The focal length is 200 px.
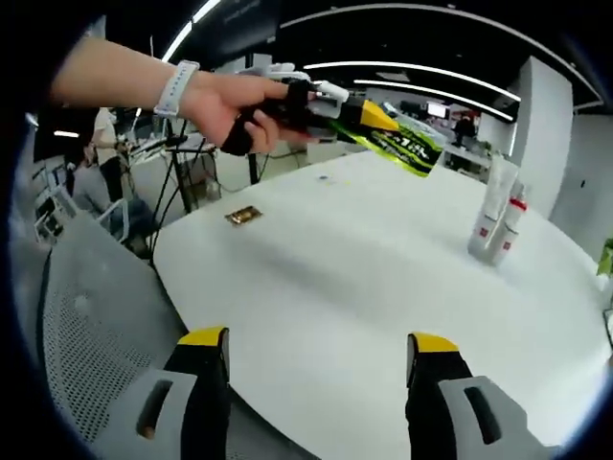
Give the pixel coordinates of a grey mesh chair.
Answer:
(85, 327)

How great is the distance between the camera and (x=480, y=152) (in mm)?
2524

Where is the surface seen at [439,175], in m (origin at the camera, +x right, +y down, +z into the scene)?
(0.503, -0.268, 0.711)

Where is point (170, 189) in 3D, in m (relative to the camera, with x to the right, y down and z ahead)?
(-1.215, -0.412, 1.286)

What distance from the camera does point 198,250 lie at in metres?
0.29

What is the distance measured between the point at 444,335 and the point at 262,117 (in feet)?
1.01

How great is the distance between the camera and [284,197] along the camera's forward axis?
44.3 centimetres

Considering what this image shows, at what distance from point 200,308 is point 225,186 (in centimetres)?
188.3

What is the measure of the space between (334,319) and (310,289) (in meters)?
0.05

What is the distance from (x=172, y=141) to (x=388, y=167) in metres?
0.84

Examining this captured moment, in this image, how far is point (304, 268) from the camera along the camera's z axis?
0.27m

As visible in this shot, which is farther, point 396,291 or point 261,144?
point 396,291

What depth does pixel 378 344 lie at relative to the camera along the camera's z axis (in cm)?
18.1

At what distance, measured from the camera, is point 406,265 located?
27.7 centimetres

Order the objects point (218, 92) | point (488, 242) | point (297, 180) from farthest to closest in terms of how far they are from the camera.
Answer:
point (297, 180)
point (488, 242)
point (218, 92)

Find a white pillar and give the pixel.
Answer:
(541, 126)

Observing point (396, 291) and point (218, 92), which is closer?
point (218, 92)

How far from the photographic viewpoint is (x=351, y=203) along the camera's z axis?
0.43 m

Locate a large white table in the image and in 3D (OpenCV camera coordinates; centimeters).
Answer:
(364, 268), at (6.2, 4.0, 27.1)

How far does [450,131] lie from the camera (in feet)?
8.64
